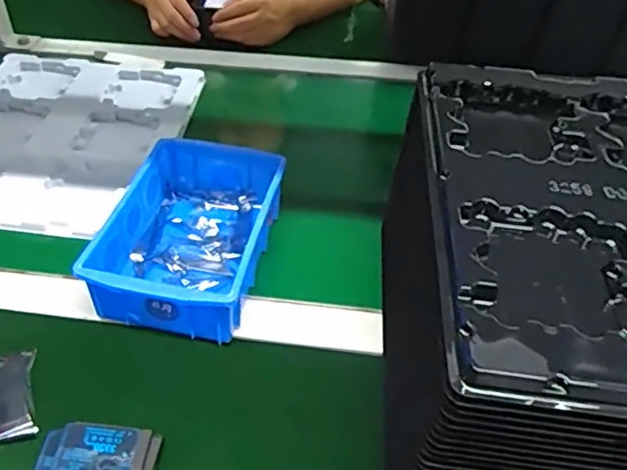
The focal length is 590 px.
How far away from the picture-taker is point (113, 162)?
65.4 cm

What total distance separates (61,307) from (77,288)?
0.083 ft

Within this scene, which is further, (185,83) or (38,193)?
(185,83)

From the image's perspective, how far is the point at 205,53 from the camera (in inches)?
33.80

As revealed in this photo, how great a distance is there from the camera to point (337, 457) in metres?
0.427

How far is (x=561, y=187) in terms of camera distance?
1.238ft

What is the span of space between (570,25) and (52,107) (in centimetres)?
67.5

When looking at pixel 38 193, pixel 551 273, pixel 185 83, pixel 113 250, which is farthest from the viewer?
pixel 185 83

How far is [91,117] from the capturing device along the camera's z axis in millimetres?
704

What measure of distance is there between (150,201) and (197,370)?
0.624 feet

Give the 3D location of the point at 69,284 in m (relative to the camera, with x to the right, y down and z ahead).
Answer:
(-0.224, 0.046, 0.527)

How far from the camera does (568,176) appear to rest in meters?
0.387

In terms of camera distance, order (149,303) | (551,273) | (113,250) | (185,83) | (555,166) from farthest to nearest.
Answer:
(185,83) → (113,250) → (149,303) → (555,166) → (551,273)

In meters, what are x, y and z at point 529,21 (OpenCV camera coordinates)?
(0.283, -0.282, 0.813)

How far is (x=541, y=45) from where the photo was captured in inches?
32.44

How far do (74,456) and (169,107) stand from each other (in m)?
0.461

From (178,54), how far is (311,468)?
637 millimetres

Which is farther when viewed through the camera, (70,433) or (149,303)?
(149,303)

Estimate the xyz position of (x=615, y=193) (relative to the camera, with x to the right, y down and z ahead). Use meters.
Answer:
(0.183, -0.025, 0.380)

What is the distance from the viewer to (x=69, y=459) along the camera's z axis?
15.29 inches

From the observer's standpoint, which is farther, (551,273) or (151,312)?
(151,312)

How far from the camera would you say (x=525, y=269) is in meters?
0.342

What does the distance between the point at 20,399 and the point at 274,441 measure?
0.198 meters
